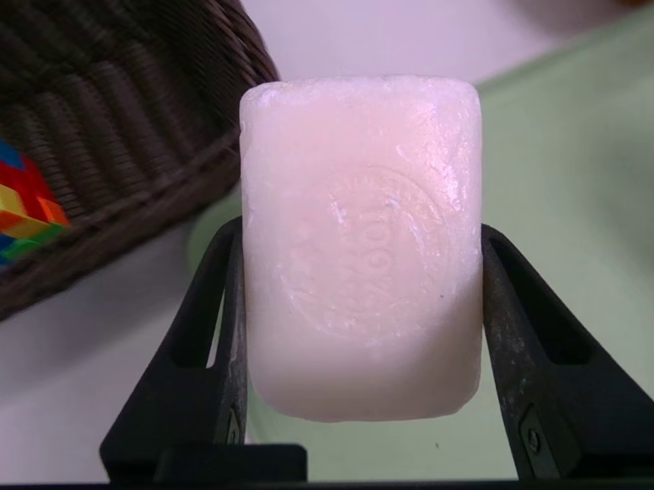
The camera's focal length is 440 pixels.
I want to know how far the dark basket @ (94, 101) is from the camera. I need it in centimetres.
29.7 cm
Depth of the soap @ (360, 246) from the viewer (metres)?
0.109 m
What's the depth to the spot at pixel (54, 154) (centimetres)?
29.0 cm
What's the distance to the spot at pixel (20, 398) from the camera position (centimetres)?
26.7 cm
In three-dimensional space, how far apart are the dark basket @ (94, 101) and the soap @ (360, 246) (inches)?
10.6 in
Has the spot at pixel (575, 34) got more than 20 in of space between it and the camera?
no
